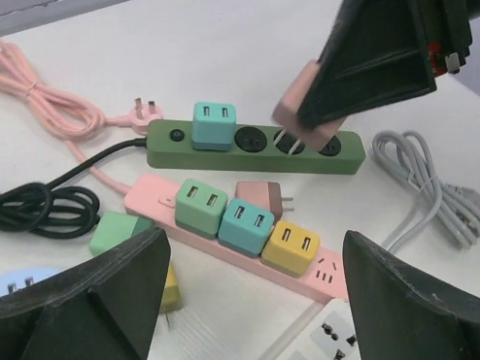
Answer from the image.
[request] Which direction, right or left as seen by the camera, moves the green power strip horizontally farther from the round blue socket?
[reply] right
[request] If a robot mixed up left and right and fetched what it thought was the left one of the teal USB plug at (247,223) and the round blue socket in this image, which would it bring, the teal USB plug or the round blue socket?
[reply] the teal USB plug
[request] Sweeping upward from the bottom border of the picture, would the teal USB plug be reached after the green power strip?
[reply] no
